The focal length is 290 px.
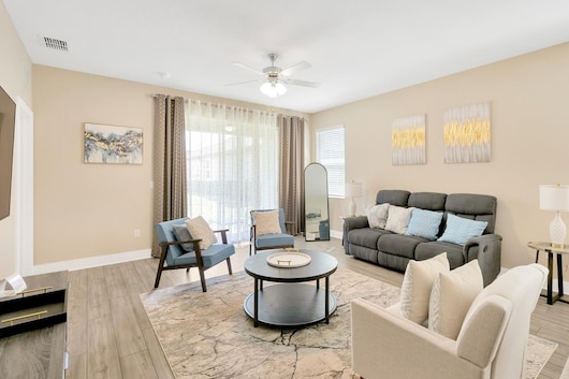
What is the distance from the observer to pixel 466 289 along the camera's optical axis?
146 centimetres

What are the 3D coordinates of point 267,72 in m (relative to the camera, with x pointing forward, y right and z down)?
(3.50, -0.18, -1.40)

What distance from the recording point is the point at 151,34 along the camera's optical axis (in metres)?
3.18

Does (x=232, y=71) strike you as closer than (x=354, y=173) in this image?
Yes

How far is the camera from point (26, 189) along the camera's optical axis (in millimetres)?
3948

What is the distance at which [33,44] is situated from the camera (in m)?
3.52

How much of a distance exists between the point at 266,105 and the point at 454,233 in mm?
4280

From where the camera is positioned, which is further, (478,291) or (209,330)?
(209,330)

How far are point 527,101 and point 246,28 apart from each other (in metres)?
3.41

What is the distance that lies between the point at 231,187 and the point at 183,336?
11.1 feet

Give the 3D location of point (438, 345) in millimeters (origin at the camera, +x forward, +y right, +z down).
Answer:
(1284, 703, 706)

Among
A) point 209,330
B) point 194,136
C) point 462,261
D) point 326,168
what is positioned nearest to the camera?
point 209,330

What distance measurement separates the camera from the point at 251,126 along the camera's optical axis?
5895mm

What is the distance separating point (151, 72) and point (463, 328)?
4.68 meters

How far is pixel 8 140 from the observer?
1.85 metres

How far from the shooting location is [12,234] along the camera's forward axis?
10.1 feet

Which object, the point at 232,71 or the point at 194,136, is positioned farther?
the point at 194,136

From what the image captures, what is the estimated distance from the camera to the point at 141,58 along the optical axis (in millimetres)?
3829

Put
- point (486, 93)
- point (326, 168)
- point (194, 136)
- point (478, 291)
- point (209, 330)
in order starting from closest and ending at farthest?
point (478, 291), point (209, 330), point (486, 93), point (194, 136), point (326, 168)

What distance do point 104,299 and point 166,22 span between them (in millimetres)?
2962

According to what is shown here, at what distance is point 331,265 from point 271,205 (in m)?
3.49

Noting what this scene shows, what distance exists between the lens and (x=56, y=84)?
424 cm

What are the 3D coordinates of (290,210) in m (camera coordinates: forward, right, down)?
(6.40, 0.15, 0.47)
